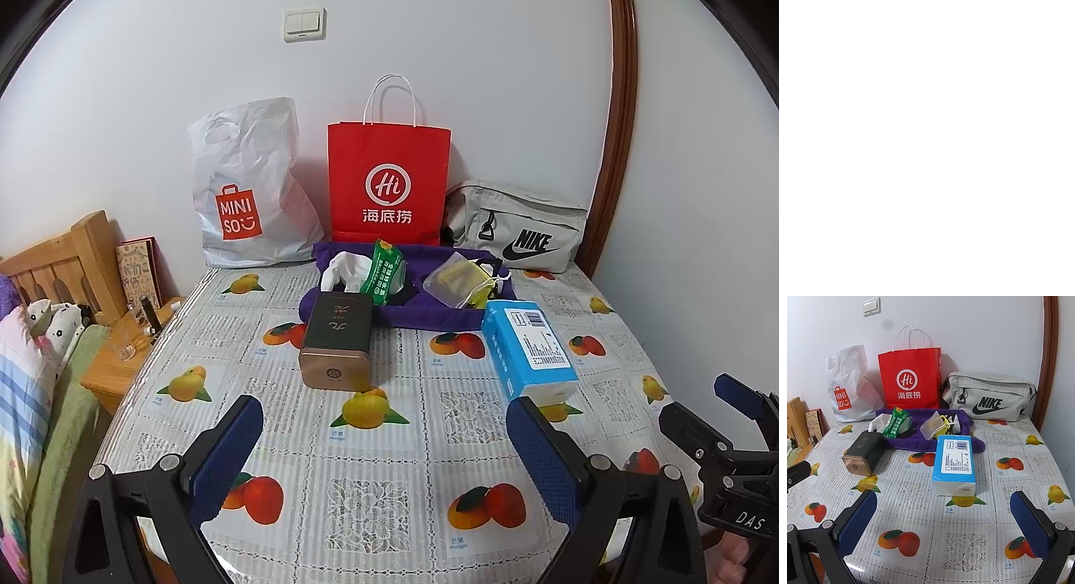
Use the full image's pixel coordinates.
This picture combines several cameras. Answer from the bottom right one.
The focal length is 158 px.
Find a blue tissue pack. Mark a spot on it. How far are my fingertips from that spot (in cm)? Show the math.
Where the fingertips would meet: at (945, 489), depth ~ 12.9 cm
Blue tissue pack: at (955, 463), depth ~ 34.3 cm
Forward = object depth - fingertip depth = 34.3 - 12.9 = 21.4 cm
Right of the fingertips ~ 2.2 cm
Down from the fingertips ~ 0.0 cm
Straight-line distance = sqrt(forward**2 + right**2 + down**2) = sqrt(21.4**2 + 2.2**2 + 0.0**2) = 21.5 cm
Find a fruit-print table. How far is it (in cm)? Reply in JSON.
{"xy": [966, 538], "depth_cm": 25.9}
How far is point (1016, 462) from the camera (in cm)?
41.9
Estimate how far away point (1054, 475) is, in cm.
37.1
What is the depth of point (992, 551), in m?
0.23
